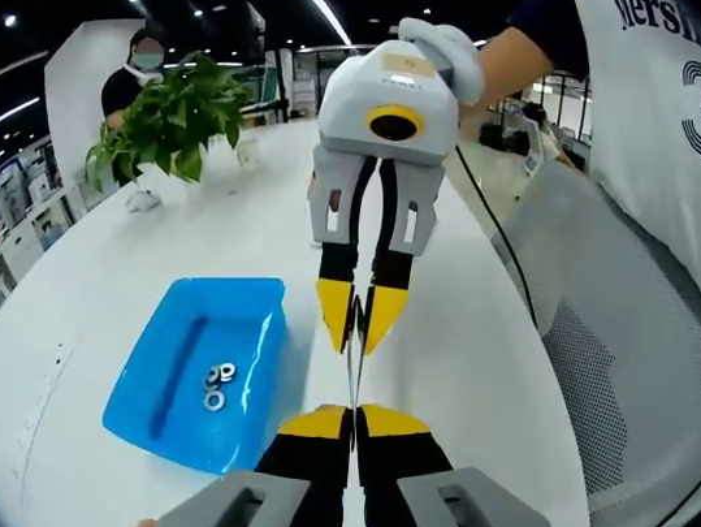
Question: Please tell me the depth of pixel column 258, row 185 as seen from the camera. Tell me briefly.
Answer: About 58.5 centimetres from the camera.

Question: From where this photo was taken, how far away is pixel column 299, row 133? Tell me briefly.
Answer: 114.5 centimetres from the camera.

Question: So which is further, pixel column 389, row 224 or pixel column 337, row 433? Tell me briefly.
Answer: Pixel column 389, row 224.

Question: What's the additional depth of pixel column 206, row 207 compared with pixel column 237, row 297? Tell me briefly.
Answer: Approximately 26.6 centimetres.

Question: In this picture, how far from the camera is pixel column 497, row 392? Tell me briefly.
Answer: Somewhere near 19.0 centimetres.

